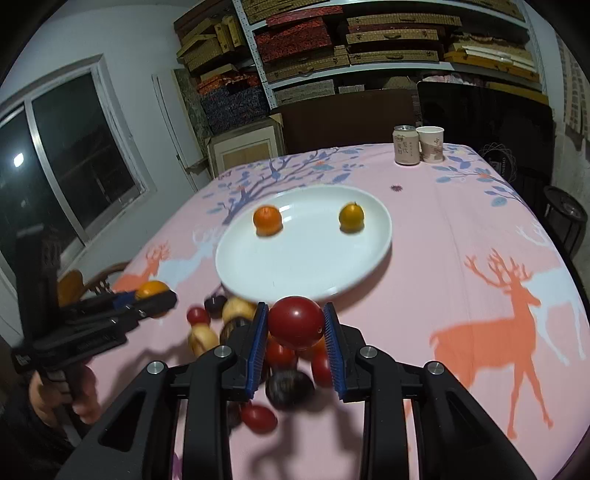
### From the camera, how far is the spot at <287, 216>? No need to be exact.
Approximately 406 mm

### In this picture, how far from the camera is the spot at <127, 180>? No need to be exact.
Approximately 1157 mm

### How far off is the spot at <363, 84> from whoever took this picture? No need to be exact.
Approximately 1069 mm

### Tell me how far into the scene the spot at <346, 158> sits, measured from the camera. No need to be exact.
Approximately 583 mm

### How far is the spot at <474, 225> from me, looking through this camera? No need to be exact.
Approximately 270 mm

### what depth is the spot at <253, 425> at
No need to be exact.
Approximately 149 mm

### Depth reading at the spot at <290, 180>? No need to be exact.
Approximately 565 mm

